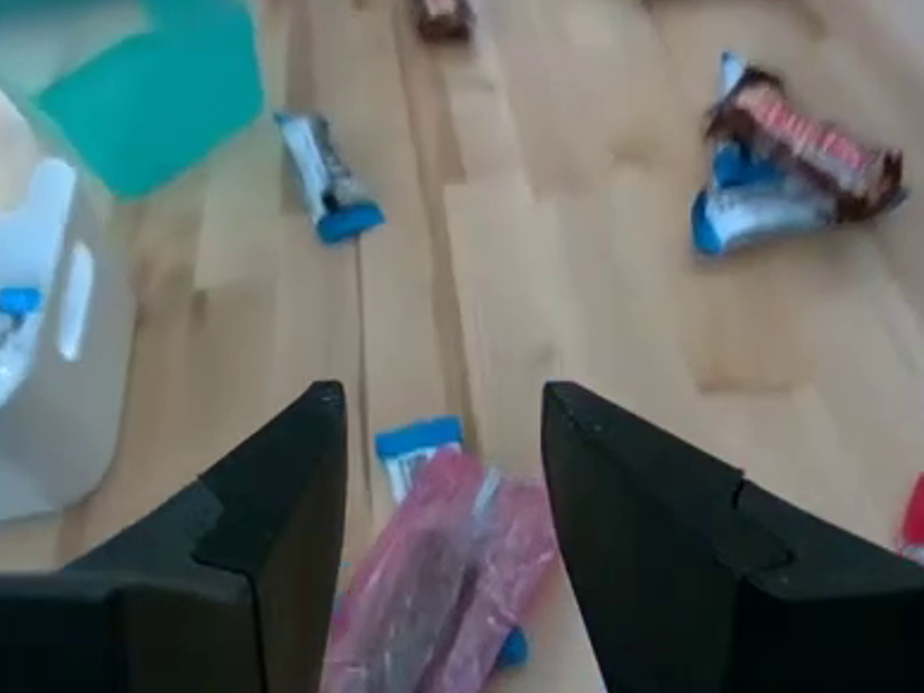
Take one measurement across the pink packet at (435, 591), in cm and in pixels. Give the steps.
Actual size ≈ 5.6 cm
Endpoints: (367, 552), (511, 636)
Apparent size = √((511 - 367)² + (636 - 552)²) = 167 px
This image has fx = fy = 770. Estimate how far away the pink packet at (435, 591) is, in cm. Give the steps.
Distance from the camera = focal length × actual size / apparent size = 770 × 5.6 / 167 = 25.8 cm
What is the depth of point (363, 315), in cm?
35.8
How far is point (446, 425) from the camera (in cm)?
30.4
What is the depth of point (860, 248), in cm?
32.6
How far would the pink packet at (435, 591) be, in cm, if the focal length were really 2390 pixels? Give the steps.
Distance from the camera = focal length × actual size / apparent size = 2390 × 5.6 / 167 = 80.1 cm
